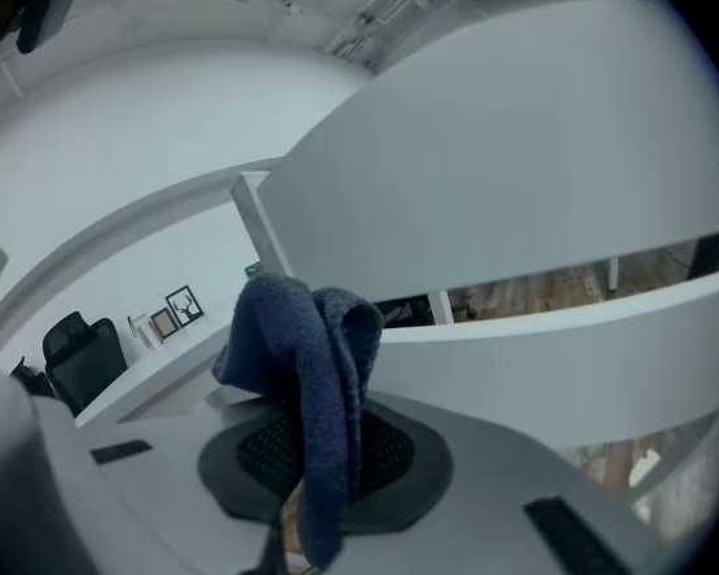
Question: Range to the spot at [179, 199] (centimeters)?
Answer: Roughly 82.4 centimeters from the viewpoint.

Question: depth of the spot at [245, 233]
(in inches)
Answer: 43.0 inches, roughly.

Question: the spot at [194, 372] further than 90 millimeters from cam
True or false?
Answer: True

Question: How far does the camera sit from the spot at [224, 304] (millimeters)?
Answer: 1010 millimeters.

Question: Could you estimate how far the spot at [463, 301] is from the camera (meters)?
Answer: Close to 1.318 meters.

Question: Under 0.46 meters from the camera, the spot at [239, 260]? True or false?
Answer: False

